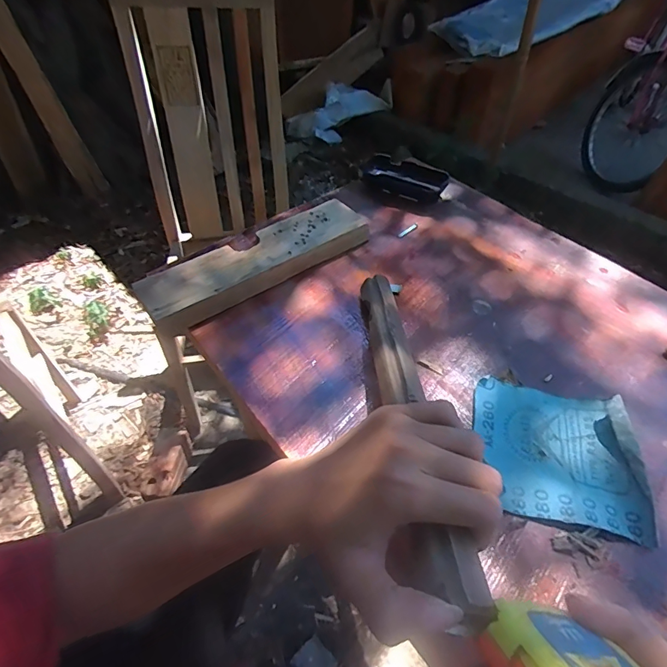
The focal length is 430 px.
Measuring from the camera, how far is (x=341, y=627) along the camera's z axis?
39.71 inches

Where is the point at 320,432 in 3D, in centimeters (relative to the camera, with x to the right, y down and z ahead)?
(-1.0, 7.6, 33.1)

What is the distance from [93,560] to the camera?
0.301 m

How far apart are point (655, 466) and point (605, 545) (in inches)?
3.04

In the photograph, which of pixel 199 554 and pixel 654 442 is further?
pixel 654 442

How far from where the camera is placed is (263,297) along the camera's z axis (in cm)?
42.6

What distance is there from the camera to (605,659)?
186mm

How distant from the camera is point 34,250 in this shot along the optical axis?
2.200 meters

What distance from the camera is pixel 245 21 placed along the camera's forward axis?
42.42 inches

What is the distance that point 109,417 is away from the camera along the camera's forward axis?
4.607 ft

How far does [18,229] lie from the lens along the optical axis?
2334mm

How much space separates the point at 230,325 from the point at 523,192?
2126 mm

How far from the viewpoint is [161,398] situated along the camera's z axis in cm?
143.7

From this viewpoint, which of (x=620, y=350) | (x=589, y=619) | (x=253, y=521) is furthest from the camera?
(x=620, y=350)

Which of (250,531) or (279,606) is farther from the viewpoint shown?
(279,606)

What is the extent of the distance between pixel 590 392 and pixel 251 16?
3.907 ft

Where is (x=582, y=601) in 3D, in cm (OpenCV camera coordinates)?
(12.1, 13.0, 20.7)

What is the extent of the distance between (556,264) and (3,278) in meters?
2.353

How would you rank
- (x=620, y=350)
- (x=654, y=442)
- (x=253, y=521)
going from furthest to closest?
(x=620, y=350), (x=654, y=442), (x=253, y=521)

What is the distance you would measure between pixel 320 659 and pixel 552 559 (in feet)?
3.072

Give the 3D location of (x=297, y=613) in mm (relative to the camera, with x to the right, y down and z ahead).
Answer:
(-86, 673, 1026)

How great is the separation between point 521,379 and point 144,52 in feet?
4.441
